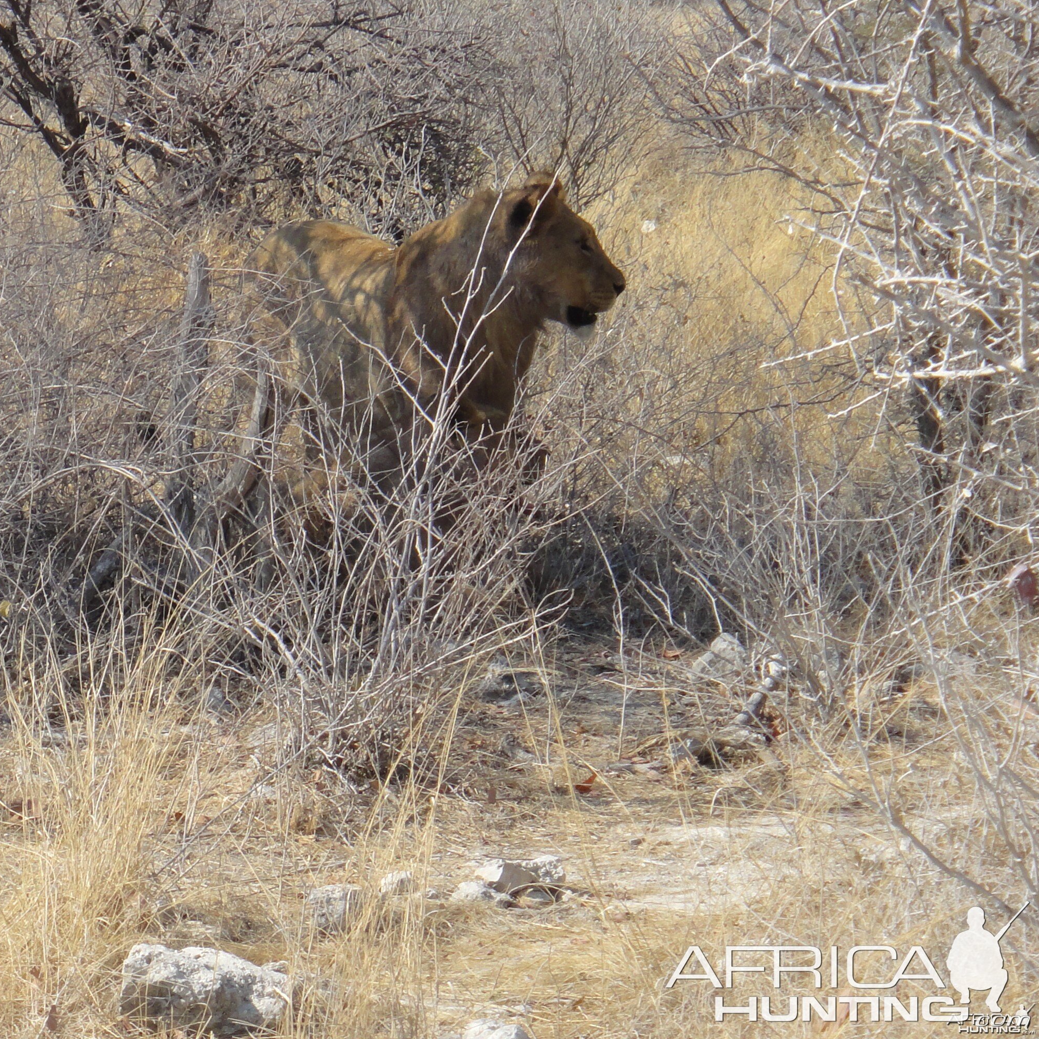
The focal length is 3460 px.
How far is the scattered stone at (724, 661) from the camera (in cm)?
1212.5
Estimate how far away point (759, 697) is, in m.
11.328
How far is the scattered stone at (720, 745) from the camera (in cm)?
1123.4
